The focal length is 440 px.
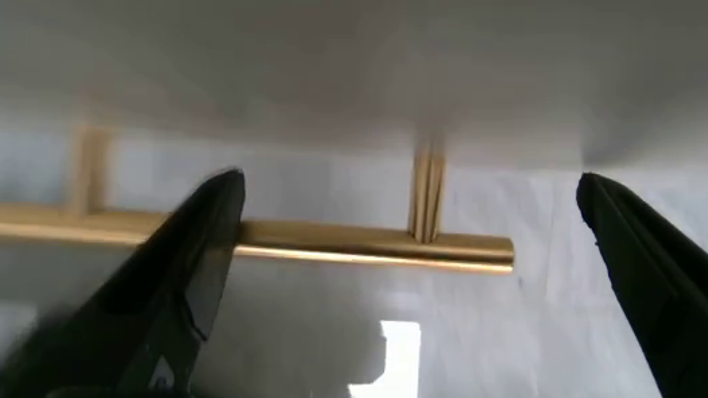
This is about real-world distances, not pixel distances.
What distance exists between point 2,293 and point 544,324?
0.678 m

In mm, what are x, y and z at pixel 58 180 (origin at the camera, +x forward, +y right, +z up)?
(545, -352, 23)

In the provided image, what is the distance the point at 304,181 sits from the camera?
21.53 inches

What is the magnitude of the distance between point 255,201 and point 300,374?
23.1 cm

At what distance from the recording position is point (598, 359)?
565 millimetres

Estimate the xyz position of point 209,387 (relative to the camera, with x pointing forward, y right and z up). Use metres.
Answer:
(0.572, -0.183, -0.240)

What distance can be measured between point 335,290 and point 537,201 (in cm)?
28.6

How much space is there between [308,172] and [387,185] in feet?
0.327

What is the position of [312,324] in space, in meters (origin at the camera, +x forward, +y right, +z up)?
(0.572, -0.053, -0.161)

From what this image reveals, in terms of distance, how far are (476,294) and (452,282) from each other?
3.9 cm

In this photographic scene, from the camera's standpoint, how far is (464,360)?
0.574 meters

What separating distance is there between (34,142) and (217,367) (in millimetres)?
348

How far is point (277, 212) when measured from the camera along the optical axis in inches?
22.00

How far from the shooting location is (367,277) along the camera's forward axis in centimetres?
56.6

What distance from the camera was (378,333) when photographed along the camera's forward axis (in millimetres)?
570

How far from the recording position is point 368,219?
22.05 inches

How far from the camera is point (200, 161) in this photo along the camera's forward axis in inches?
21.45

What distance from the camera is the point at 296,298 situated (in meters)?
0.568
